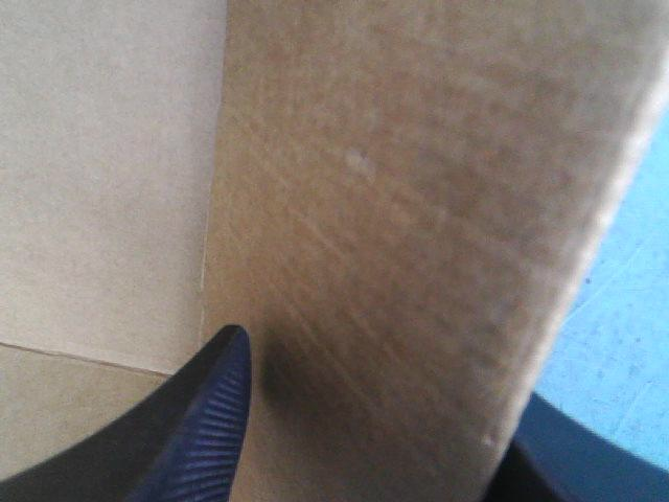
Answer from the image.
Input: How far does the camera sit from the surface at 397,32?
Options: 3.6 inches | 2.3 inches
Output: 3.6 inches
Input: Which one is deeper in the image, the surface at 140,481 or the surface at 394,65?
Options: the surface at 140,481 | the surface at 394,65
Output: the surface at 394,65
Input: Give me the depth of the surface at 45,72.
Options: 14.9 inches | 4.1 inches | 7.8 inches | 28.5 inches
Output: 7.8 inches
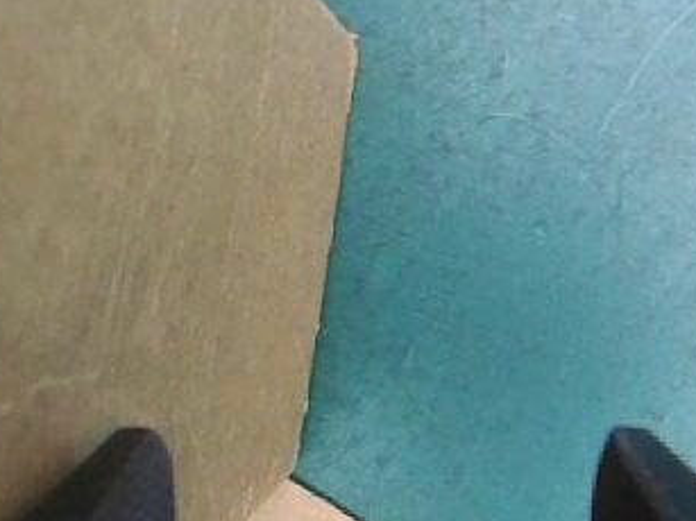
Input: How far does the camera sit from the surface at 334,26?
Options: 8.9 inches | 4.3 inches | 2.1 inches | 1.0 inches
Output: 8.9 inches
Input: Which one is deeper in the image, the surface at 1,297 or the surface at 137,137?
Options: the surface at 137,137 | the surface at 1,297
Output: the surface at 137,137
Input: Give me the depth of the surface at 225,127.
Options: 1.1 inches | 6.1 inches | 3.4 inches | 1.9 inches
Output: 6.1 inches
